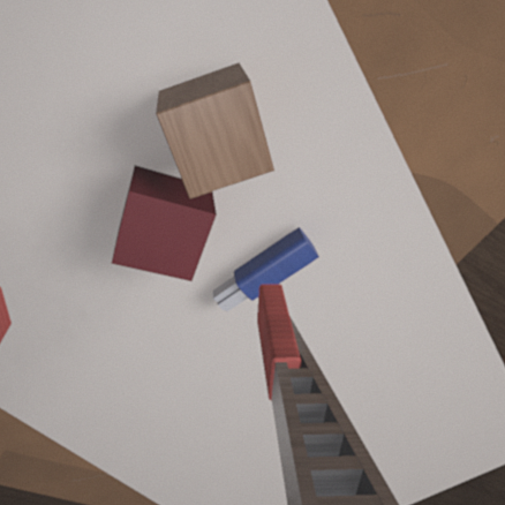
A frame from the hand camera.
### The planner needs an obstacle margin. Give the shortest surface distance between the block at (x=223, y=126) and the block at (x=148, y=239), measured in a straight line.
About 0.6 cm.

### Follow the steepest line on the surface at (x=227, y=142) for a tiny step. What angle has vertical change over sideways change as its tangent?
About 0 degrees.

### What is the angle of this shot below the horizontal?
About 57 degrees.

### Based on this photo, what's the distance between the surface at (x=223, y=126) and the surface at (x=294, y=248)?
About 7.6 cm.

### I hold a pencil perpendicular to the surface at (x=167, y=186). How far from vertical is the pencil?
About 90 degrees.

